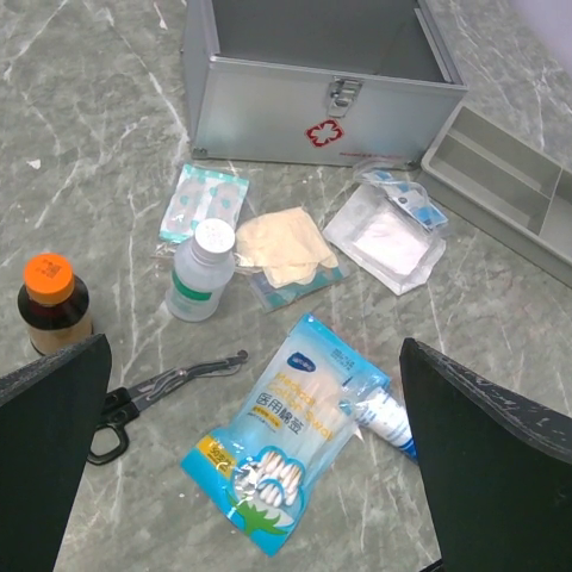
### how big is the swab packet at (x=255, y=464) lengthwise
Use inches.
6.7 in.

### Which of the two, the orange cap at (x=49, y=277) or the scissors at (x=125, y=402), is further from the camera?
The scissors.

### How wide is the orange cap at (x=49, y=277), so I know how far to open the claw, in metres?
0.029 m.

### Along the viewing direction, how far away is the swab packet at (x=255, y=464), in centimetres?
37.0 cm.

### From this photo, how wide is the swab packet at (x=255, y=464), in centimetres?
8.1 cm.

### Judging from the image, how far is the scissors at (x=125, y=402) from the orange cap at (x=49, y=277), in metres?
0.118 m.

